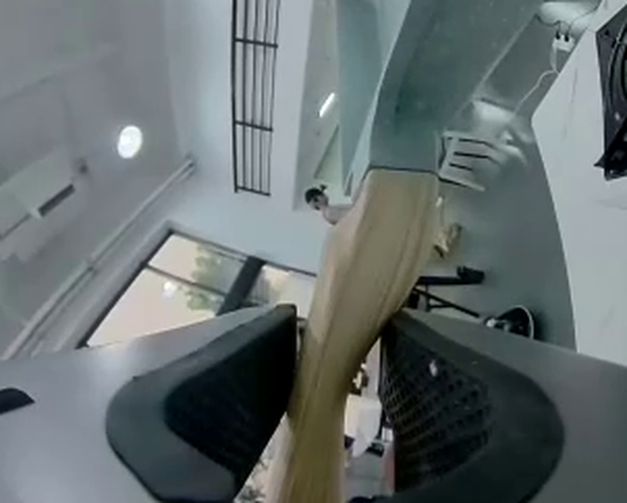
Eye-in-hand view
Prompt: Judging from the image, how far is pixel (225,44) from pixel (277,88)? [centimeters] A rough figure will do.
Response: I'd say 117 cm.

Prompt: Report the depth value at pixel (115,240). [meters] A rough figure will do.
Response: Depth: 4.99 m.

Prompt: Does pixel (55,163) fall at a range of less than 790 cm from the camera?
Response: Yes

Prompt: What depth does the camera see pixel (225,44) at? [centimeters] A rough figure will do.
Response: I'd say 430 cm.

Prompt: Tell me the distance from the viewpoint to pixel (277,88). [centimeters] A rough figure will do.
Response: 460 cm.

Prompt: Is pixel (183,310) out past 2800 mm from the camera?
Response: Yes

